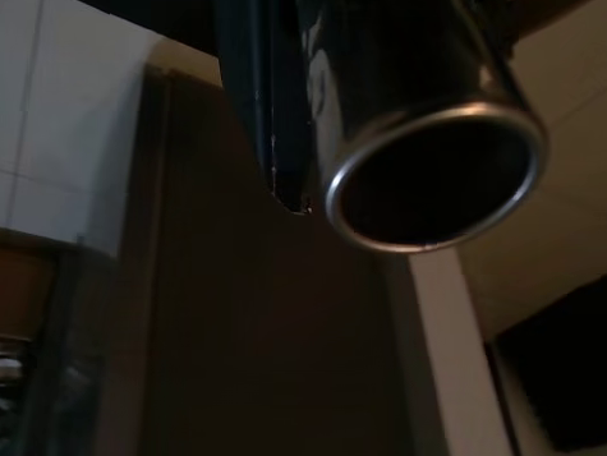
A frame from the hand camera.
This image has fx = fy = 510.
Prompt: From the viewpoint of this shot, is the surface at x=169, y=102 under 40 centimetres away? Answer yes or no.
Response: no

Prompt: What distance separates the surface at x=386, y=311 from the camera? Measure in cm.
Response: 93.1

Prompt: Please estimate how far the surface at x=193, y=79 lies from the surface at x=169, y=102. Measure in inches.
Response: 3.7

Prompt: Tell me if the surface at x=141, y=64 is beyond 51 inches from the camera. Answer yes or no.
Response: no

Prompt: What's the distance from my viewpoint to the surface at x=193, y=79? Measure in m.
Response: 0.958

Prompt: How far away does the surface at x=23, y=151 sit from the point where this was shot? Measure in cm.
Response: 105.5

